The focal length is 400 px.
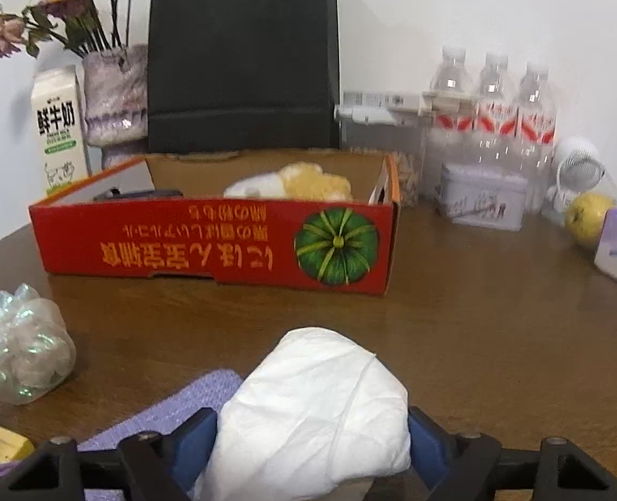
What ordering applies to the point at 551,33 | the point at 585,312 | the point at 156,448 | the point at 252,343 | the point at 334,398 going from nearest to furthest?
the point at 156,448 < the point at 334,398 < the point at 252,343 < the point at 585,312 < the point at 551,33

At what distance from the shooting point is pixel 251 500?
0.318 feet

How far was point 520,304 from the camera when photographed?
0.912 ft

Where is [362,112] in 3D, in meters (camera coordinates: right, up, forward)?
(0.063, 0.165, 0.452)

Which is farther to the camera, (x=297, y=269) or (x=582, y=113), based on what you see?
(x=582, y=113)

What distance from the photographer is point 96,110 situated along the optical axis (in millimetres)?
496

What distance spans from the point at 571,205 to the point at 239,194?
0.384m

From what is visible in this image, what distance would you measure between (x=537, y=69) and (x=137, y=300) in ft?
1.845

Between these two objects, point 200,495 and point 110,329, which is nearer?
point 200,495

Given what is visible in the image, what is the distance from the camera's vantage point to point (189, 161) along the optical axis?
50.3 cm

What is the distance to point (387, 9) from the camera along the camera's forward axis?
49.6 cm

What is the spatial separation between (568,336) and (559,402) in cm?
7.8

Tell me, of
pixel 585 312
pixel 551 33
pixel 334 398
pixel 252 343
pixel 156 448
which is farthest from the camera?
pixel 551 33

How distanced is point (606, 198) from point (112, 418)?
1.723 feet

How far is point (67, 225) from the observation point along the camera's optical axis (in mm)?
305

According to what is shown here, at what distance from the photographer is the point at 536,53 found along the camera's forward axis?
0.467m

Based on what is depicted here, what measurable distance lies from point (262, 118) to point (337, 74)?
0.361 feet

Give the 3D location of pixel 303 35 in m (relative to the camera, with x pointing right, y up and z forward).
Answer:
(-0.006, 0.260, 0.428)

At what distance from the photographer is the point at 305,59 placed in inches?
17.35

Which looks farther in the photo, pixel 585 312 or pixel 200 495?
pixel 585 312

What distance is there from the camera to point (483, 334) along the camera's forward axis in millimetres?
242

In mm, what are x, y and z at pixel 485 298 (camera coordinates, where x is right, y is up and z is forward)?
(137, -33, 287)

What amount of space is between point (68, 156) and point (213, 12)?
0.955ft
